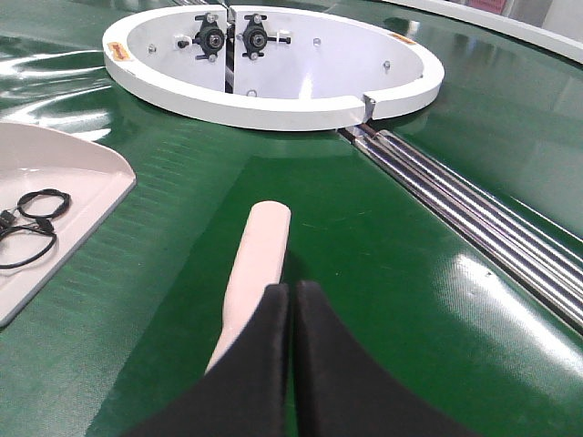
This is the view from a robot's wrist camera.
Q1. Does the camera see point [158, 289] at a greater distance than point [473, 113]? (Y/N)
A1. N

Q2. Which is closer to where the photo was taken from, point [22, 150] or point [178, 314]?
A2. point [178, 314]

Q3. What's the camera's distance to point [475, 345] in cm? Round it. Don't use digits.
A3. thirty-eight centimetres

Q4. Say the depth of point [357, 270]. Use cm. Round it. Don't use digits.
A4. forty-four centimetres

